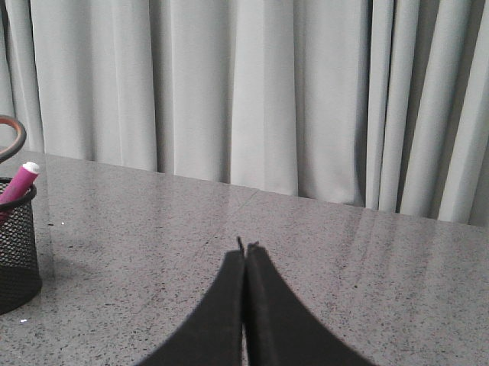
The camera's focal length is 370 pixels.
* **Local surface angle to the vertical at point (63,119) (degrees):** 0°
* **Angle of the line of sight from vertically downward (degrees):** 72°
